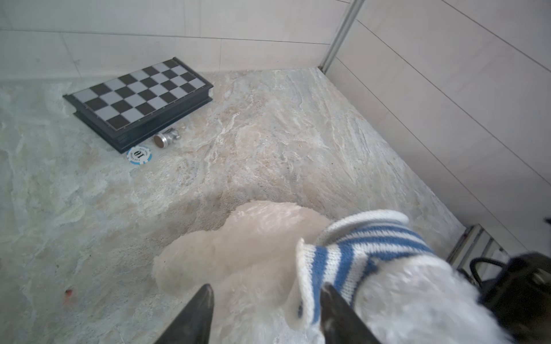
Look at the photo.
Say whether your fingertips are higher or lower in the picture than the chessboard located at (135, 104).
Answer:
Lower.
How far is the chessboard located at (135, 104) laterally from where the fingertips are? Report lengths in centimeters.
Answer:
Left: 24.9cm.
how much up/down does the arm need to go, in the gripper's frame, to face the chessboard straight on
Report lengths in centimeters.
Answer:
Up: 4.8cm.
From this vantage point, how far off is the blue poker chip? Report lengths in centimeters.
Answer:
36.1cm.
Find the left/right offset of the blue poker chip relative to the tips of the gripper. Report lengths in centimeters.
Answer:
Left: 23.5cm.
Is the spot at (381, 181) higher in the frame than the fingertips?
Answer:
Yes.
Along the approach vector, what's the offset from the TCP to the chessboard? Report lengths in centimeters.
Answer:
33.9cm.
